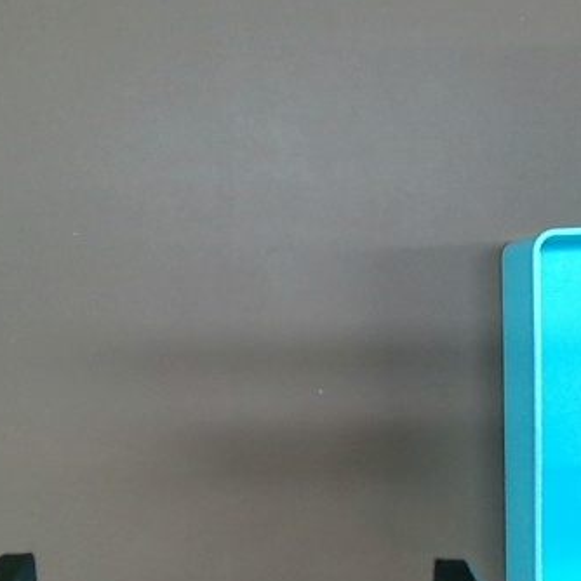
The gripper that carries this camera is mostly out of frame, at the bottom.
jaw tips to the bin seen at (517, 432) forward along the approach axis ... 13.7 in
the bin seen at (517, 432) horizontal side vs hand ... Right
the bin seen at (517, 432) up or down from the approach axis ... Down
